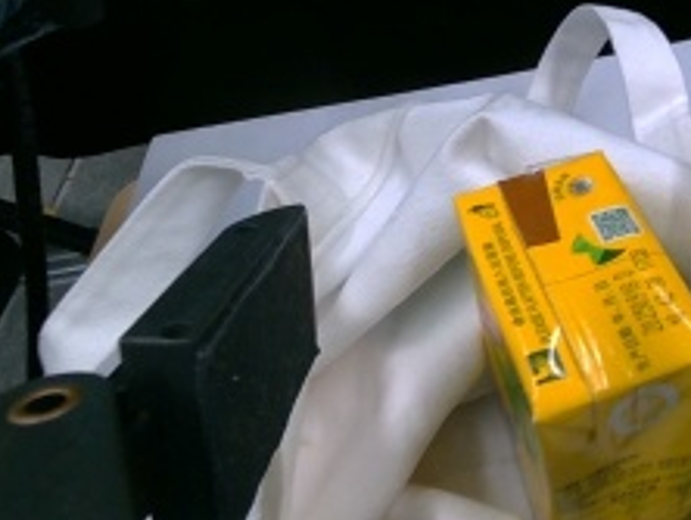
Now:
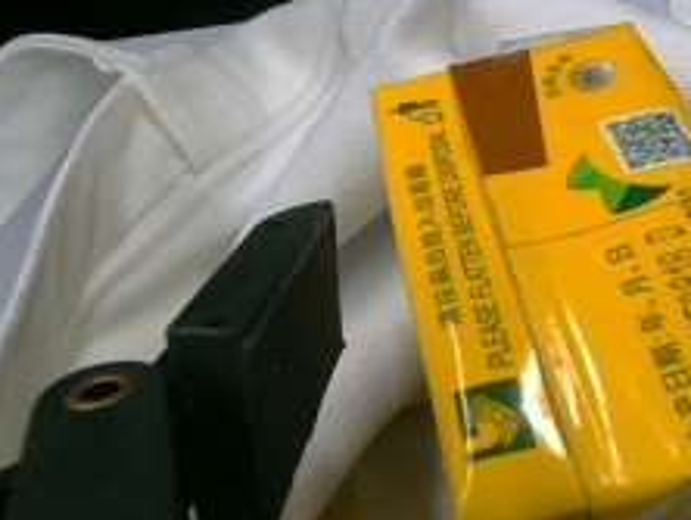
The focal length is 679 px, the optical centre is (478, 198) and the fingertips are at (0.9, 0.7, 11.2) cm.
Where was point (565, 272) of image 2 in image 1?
[574, 296]
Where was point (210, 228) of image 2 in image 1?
[323, 283]
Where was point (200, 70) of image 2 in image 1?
[305, 172]
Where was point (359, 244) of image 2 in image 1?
[426, 289]
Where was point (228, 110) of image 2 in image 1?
[325, 199]
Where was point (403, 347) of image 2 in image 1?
[461, 357]
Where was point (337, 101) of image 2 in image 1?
[412, 194]
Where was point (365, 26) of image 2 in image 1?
[420, 138]
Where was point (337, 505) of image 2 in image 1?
[422, 468]
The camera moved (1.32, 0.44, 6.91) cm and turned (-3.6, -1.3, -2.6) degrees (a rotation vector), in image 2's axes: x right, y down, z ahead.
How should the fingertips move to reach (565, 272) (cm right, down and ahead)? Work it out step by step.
Match in image 1: (574, 296)
Lens distortion: small, but the point shifts too little to triangulate reliably
Depth ≈ 7.0 cm
Right of the camera = (x − centre x) × depth / focal length = (565 − 478) × 7.0 / 679 = 0.9 cm
Down from the camera = (y − centre y) × depth / focal length = (272 − 198) × 7.0 / 679 = 0.8 cm
From the fingertips = (right, down, depth) − fingertips = (0.9, 0.8, 7.0) − (0.9, 0.7, 11.2) = (0.0, 0.1, -4.2) cm
Would closing now pinch that exact spot? maybe
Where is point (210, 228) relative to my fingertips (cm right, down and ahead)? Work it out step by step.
Match in image 1: (323, 283)
Lens distortion: small
Corrected for the turn = (323, 283) rotated by (3.6, 1.3, 2.6) degrees = (337, 233)
Parallax in x = 337 − 210 = 127 px
Pixels from centre = 337 − 478 = -141 px
Depth = (focal length × move right − pixels from centre × move ahead) / parallax = (679 × 1.32 − (-141) × 6.91) / 127 = (896.28 − (-974.31)) / 127 = 1870.59 / 127 = 14.7 cm
Right of the camera = (x − centre x) × depth / focal length = (210 − 478) × 14.7 / 679 = -5.8 cm
Down from the camera = (y − centre y) × depth / focal length = (228 − 198) × 14.7 / 679 = 0.6 cm
From the fingertips = (right, down, depth) − fingertips = (-5.8, 0.6, 14.7) − (0.9, 0.7, 11.2) = (-6.7, -0.1, 3.5) cm
Would closing now pinch that exact spot? no
